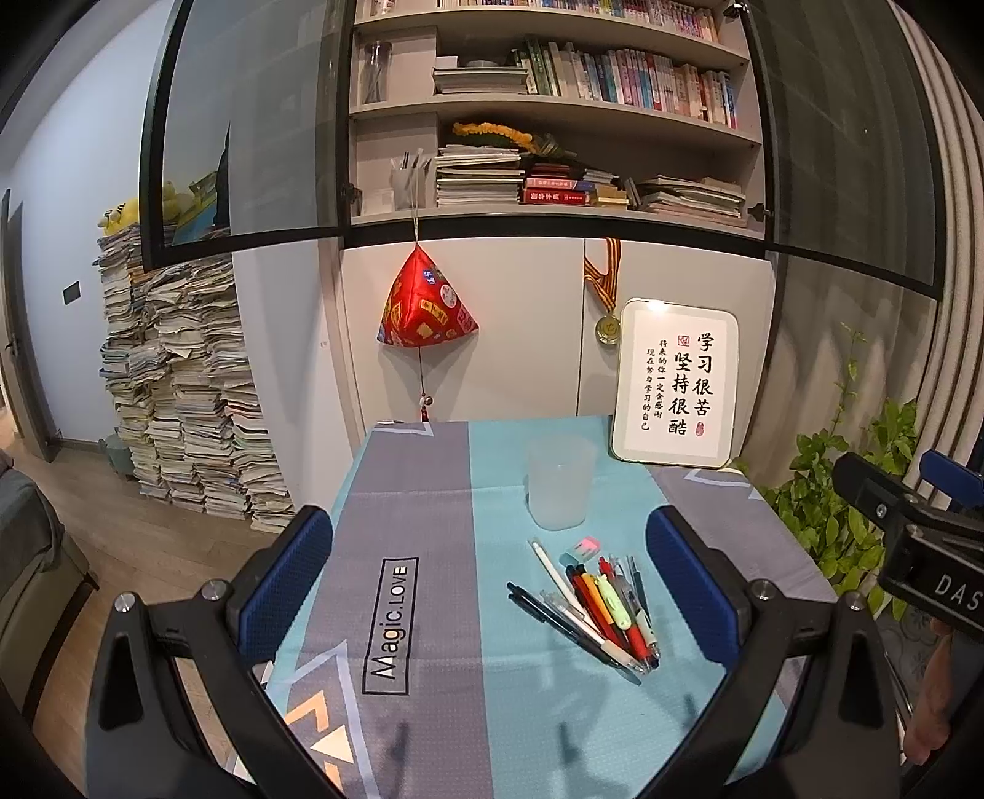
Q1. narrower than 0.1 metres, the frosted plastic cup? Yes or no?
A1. yes

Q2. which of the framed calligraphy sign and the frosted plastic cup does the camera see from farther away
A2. the framed calligraphy sign

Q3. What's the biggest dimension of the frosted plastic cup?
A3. 0.112 metres

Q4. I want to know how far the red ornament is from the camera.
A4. 0.639 metres

